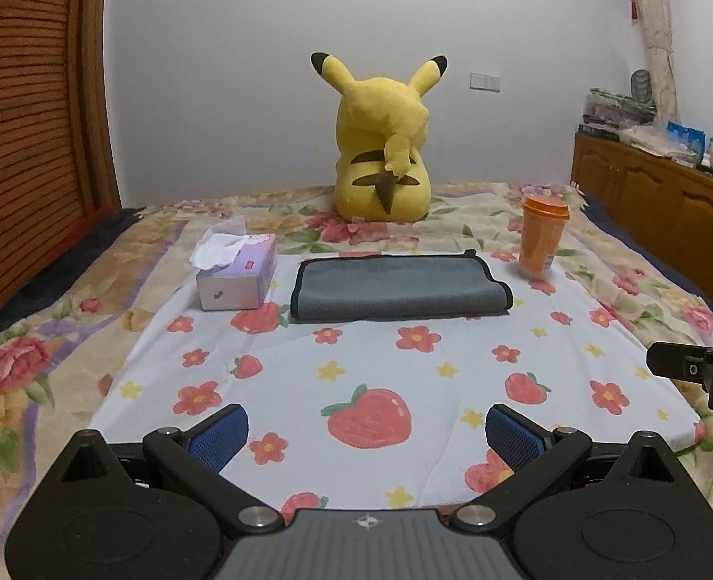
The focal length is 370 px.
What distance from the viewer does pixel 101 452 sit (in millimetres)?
70

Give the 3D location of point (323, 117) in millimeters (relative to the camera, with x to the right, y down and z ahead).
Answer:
(-162, -843, 1663)

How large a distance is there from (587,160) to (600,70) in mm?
600

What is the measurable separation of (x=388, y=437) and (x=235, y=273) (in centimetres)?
30.0

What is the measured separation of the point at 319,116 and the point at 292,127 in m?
0.143

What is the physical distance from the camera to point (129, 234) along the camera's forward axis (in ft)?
2.528

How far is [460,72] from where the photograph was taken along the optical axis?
5.183ft

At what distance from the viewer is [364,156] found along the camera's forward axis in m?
0.827

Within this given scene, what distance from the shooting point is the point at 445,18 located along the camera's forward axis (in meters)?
1.433

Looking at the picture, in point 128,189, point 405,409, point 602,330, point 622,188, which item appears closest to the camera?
point 405,409

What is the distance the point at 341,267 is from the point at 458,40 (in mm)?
1607

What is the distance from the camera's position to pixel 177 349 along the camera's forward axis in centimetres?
41.8

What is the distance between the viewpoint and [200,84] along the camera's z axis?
4.953 feet

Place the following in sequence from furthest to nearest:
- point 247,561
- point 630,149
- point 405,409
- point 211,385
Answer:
1. point 630,149
2. point 211,385
3. point 405,409
4. point 247,561

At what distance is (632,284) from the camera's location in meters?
0.615

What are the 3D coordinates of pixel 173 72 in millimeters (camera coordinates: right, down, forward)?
(-922, -1111, 1454)

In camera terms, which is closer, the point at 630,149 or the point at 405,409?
the point at 405,409

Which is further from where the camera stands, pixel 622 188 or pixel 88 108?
pixel 622 188

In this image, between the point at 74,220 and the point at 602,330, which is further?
the point at 74,220

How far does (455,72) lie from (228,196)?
4.324 ft

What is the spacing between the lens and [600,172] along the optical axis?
156.3 cm

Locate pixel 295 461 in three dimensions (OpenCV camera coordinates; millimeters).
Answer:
(-52, 142, 283)

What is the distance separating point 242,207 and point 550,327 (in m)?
0.869
